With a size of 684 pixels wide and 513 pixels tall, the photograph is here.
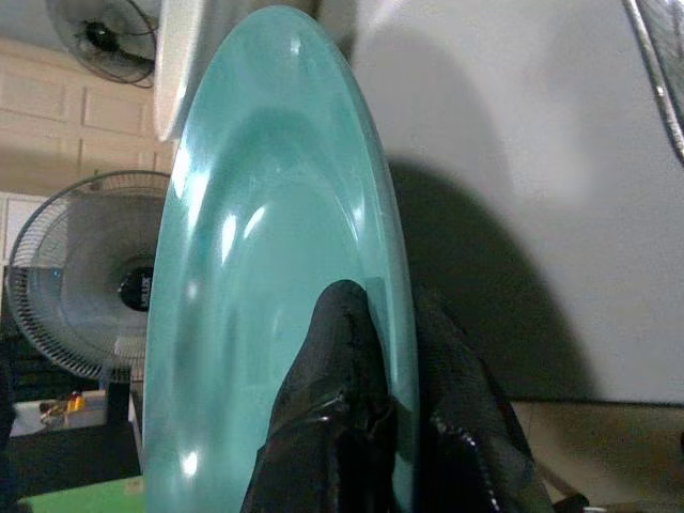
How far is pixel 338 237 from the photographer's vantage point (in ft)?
0.401

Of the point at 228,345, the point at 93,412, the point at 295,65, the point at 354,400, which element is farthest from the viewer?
the point at 93,412

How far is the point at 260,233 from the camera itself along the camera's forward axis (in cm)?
17.3

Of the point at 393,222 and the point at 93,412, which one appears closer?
the point at 393,222

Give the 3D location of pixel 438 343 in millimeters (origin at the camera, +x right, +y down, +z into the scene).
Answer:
(16, 15, 71)

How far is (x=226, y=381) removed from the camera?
0.187 m

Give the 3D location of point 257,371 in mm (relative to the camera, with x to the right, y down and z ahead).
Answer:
(-32, 45, 166)

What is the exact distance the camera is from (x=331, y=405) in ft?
0.198

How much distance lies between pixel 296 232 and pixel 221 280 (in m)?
0.072

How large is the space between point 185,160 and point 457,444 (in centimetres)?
19.3

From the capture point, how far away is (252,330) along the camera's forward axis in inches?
6.75

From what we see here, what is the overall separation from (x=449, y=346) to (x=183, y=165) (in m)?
0.184

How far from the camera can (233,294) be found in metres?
0.190

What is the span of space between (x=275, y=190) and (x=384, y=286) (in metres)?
0.100

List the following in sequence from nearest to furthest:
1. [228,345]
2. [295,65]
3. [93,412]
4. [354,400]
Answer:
1. [354,400]
2. [295,65]
3. [228,345]
4. [93,412]

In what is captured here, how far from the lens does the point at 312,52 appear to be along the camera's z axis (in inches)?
4.15

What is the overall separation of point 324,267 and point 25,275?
0.787m

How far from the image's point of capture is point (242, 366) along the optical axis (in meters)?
0.176

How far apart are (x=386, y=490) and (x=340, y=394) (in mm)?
15

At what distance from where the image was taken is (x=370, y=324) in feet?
0.246

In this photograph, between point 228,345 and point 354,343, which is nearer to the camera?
point 354,343

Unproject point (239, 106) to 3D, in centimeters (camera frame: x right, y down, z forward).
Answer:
(-3.8, -5.6, 16.6)

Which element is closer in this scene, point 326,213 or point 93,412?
point 326,213
